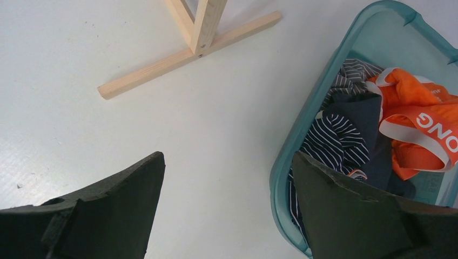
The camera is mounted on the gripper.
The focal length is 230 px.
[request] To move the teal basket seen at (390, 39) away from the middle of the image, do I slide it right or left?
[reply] right
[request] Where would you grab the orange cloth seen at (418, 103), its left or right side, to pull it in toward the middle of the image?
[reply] left
